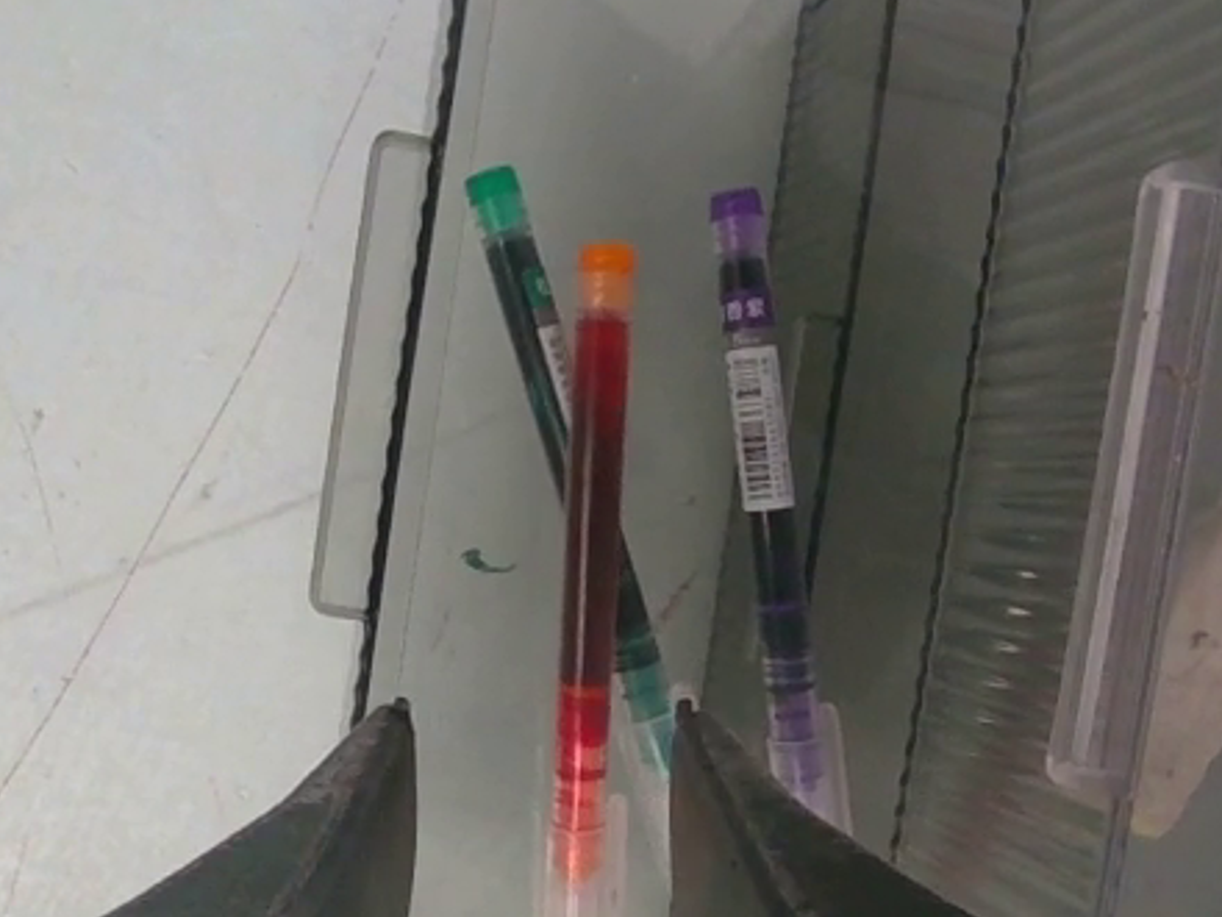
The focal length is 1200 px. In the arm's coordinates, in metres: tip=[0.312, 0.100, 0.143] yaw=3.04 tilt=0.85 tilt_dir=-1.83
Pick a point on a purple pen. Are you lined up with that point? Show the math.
Purple pen: at (792, 732)
Where the gripper would land, going straight down: (444, 633)
Offset right in the picture ≈ 0.060 m
Offset up in the picture ≈ -0.014 m
Picture right, in the arm's axes = (cos(yaw), sin(yaw)) = (cos(3.04), sin(3.04)) = (-0.995, 0.101)
Picture up, in the arm's axes = (-sin(yaw), cos(yaw)) = (-0.101, -0.995)
Move = offset right × picture right + offset up × picture up = 0.060 × (-0.995, 0.101) + (-0.014) × (-0.101, -0.995) = (-0.058, 0.020) m
Target = tip + move = (0.312, 0.100) + (-0.058, 0.020) = (0.254, 0.120) m
Length of the move = √((-0.058)² + 0.020²) = 0.061 m
Lined up (within 0.02 m)? 0.061 ≥ 0.02, so no
